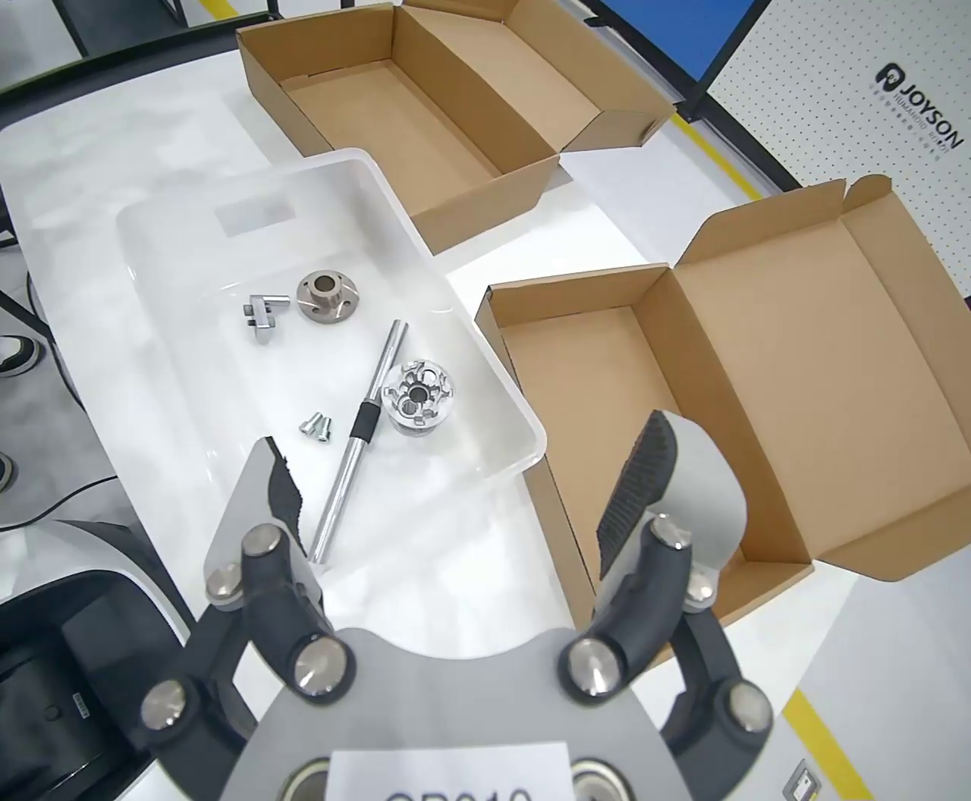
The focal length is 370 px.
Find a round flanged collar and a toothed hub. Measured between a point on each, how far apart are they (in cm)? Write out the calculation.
Round flanged collar: pixel (326, 296), depth ≈ 33.4 cm
Toothed hub: pixel (416, 394), depth ≈ 29.4 cm
Gap in the image plane ≈ 12.8 cm
Depth gap = 33.4 − 29.4 = 4.0 cm
Straight-line distance = √(gap in the image plane² + depth gap²) = √(12.8² + 4.0²) = 13.4 cm
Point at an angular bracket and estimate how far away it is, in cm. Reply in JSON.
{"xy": [262, 309], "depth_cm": 32.3}
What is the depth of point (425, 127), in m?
0.46
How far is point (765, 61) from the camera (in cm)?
132.7
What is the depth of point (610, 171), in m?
1.38
